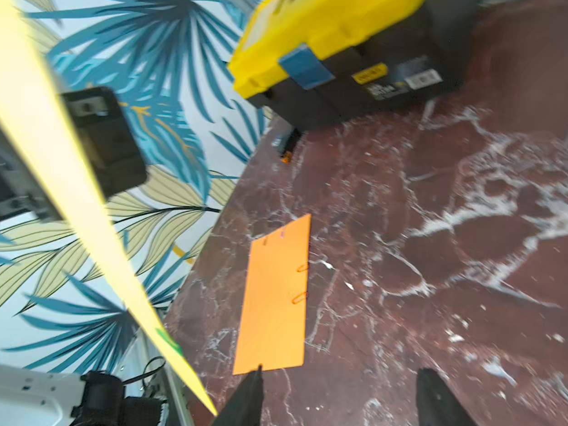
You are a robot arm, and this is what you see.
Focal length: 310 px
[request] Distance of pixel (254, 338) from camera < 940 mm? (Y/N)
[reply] Y
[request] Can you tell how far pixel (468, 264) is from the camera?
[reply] approx. 275 mm
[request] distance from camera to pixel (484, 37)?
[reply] approx. 364 mm
